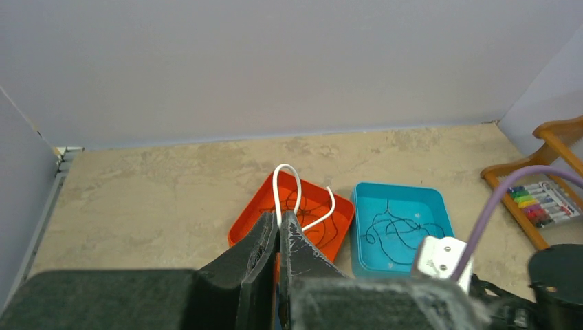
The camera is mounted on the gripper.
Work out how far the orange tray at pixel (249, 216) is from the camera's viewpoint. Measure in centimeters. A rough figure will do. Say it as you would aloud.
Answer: Fifty-eight centimetres.
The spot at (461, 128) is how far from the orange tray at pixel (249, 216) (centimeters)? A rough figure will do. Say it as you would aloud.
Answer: Sixty-five centimetres.
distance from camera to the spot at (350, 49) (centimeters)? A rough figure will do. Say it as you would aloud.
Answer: Sixty centimetres.
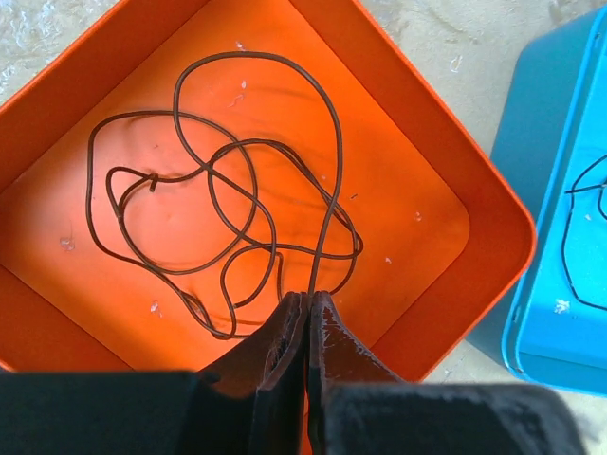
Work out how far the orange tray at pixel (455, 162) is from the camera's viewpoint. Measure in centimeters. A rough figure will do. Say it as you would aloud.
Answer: Nineteen centimetres.
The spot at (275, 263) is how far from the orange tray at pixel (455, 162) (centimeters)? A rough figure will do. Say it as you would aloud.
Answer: Ten centimetres.
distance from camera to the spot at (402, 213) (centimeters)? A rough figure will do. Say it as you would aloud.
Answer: Twenty-two centimetres.
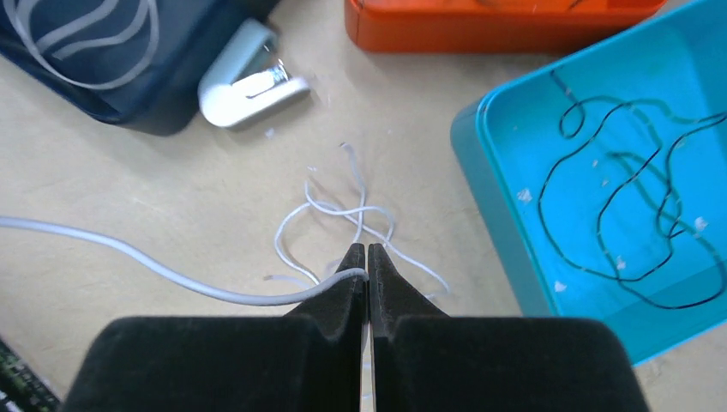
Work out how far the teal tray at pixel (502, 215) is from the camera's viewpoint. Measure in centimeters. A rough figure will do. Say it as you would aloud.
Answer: Twenty-three centimetres.
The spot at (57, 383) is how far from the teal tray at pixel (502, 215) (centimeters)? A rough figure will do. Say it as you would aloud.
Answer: Thirty-two centimetres.
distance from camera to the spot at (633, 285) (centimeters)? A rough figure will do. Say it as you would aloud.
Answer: Twenty-eight centimetres.
